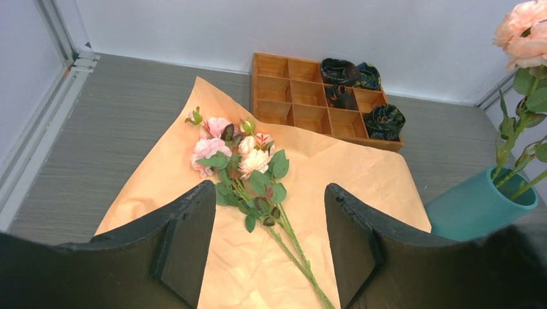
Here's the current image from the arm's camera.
> What's the fingertip-to-target distance if the target is the vase @ <471, 210>? Use a full sentence.
The distance separating the vase @ <471, 210> from the fingertips is 390 mm.
> How far in the gripper's pointing direction does the bouquet @ <236, 154> lie beyond the fingertips? Use a full sentence.
The remaining forward travel before the fingers are even with the bouquet @ <236, 154> is 268 mm.
> How big is the sideways gap from the hand to the bouquet @ <236, 154>, and which way? Use a full sentence.
To be in line with the bouquet @ <236, 154>, the fingertips should slide 69 mm to the left.
